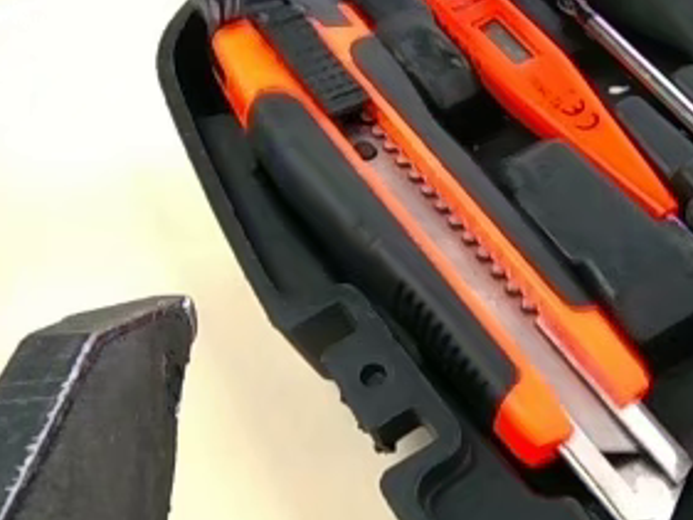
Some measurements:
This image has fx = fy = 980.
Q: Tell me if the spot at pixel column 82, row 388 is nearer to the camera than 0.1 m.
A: Yes
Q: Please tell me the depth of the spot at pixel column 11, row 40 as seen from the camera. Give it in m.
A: Roughly 0.298 m
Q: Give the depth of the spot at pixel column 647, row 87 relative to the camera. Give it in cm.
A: Roughly 21.8 cm
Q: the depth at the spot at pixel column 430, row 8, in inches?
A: Roughly 9.5 in
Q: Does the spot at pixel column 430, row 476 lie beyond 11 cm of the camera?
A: Yes
